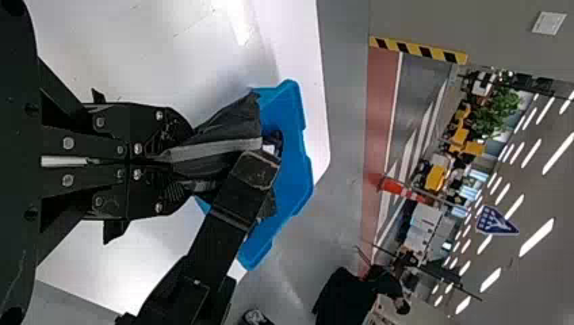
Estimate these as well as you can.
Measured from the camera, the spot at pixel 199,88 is 0.41 m away.
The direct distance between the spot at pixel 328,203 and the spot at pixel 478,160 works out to 8.30 m.
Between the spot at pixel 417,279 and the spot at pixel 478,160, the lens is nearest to the spot at pixel 417,279.
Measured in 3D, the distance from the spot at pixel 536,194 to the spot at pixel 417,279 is 3.40 m.
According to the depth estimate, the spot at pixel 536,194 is 5.83 m from the camera.
